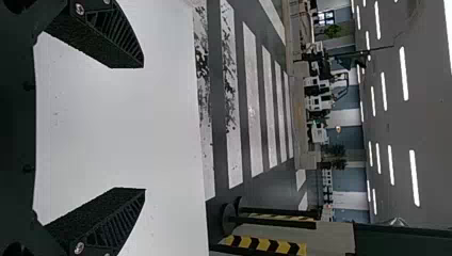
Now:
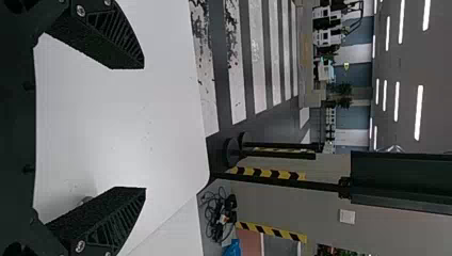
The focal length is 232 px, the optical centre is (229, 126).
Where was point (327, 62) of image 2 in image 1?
[320, 125]
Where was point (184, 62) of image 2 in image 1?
[190, 143]
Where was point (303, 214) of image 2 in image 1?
out of view
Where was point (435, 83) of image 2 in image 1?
[425, 149]
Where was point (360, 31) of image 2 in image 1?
[348, 97]
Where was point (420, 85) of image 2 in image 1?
[411, 150]
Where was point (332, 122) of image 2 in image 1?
[328, 183]
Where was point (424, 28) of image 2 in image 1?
[405, 98]
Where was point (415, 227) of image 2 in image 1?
out of view
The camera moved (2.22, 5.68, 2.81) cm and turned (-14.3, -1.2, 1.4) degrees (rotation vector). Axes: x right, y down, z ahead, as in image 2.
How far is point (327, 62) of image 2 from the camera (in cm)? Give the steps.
Same point in image 1: (320, 125)
Lens distortion: small
With the camera's turn undone = (320, 125) rotated by (14.3, 1.2, -1.4) degrees = (328, 63)
Disparity in x = 328 - 327 = 1 px, too small to triangulate
Depth by eye ~ 846.0 cm
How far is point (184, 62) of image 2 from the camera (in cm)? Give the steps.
Same point in image 1: (190, 143)
Lens distortion: small
With the camera's turn undone = (190, 143) rotated by (14.3, 1.2, -1.4) degrees = (194, 86)
Disparity in y = 86 - 62 = 24 px
Pixels from centre = 86 - 126 = -40 px
Depth = (focal length * move down - pixels from centre * move ahead) / disparity = (232 * 5.68 - (-40) * 2.81) / 24 = (1317.76 - (-112.4)) / 24 = 1430.16 / 24 = 59.6 cm
